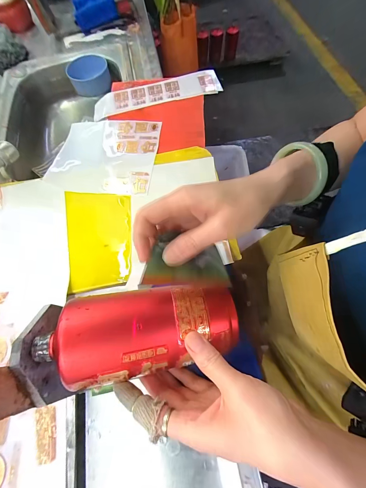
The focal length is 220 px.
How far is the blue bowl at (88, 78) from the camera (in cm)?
63.1
